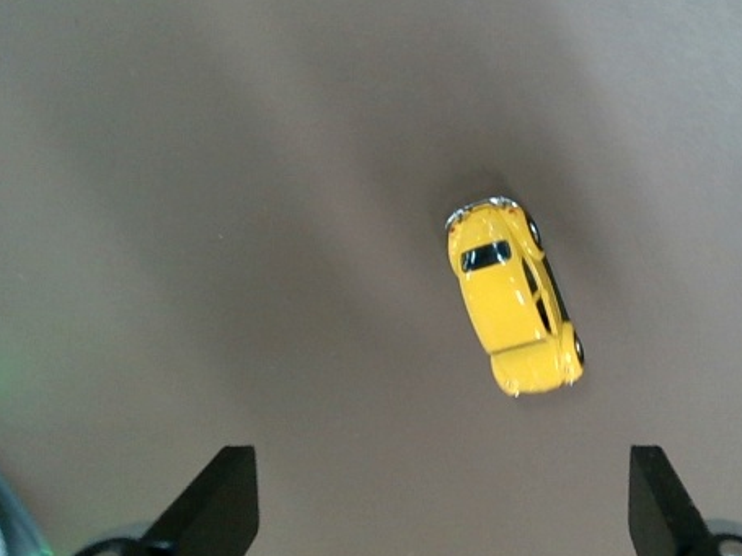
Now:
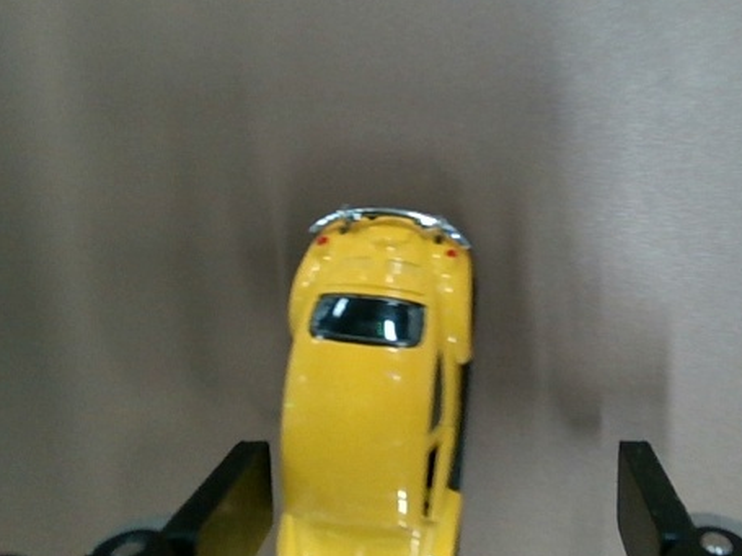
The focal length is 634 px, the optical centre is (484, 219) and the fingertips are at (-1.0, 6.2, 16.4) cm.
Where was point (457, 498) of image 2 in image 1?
[568, 323]
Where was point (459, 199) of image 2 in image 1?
[507, 182]
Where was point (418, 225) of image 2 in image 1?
[491, 204]
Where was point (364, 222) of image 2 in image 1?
[467, 213]
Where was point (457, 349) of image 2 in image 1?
[532, 253]
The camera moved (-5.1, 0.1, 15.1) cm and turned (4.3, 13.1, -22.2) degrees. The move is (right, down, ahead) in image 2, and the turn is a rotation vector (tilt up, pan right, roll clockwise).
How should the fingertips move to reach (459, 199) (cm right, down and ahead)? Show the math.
In image 1: (507, 182)
Lens distortion: small
With the camera's turn undone = (507, 182) rotated by (-4.3, -13.1, 22.2) degrees = (368, 212)
Shift in x = 368 − 459 = -91 px
Pixels from centre = 368 − 484 = -116 px
Depth = (focal length × move right − pixels from centre × move ahead) / shift = (634 × (-5.1) − (-116) × 15.1) / (-91) = (-3233.4 − (-1751.6)) / (-91) = -1481.8 / (-91) = 16.3 cm
Right of the camera = (x − centre x) × depth / focal length = (459 − 484) × 16.3 / 634 = -0.6 cm
Down from the camera = (y − centre y) × depth / focal length = (199 − 219) × 16.3 / 634 = -0.5 cm
Offset = (right, down, depth) − fingertips = (-0.6, -0.5, 16.3) − (-1.0, 6.2, 16.4) = (0.4, -6.7, -0.1) cm
Would closing now pinch that exact spot? no
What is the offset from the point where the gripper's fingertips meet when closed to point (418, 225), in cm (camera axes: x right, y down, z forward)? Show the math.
In image 1: (491, 204)
Lens distortion: small
With the camera's turn undone = (491, 204) rotated by (-4.3, -13.1, 22.2) degrees = (343, 226)
Shift in x = 343 − 418 = -75 px
Pixels from centre = 343 − 484 = -141 px
Depth = (focal length × move right − pixels from centre × move ahead) / shift = (634 × (-5.1) − (-141) × 15.1) / (-75) = (-3233.4 − (-2129.1)) / (-75) = -1104.3 / (-75) = 14.7 cm
Right of the camera = (x − centre x) × depth / focal length = (418 − 484) × 14.7 / 634 = -1.5 cm
Down from the camera = (y − centre y) × depth / focal length = (225 − 219) × 14.7 / 634 = 0.1 cm
Offset = (right, down, depth) − fingertips = (-1.5, 0.1, 14.7) − (-1.0, 6.2, 16.4) = (-0.5, -6.1, -1.7) cm
Would closing now pinch that exact spot? no
